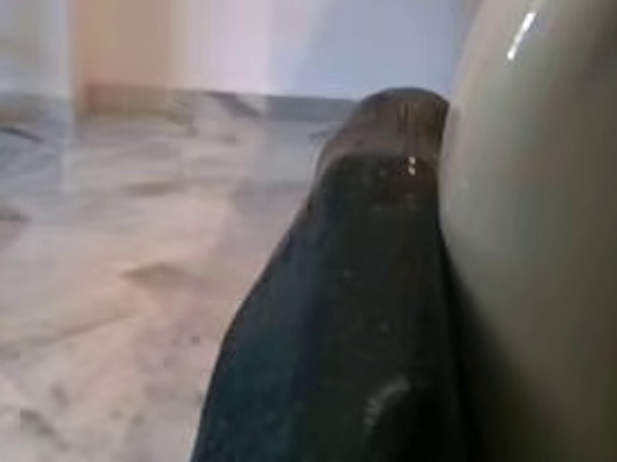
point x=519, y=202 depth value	2.5 in.
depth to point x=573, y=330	2.5 in.
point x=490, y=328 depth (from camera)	2.6 in.
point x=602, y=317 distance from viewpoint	2.5 in.
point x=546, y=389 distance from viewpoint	2.6 in.
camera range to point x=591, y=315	2.5 in.
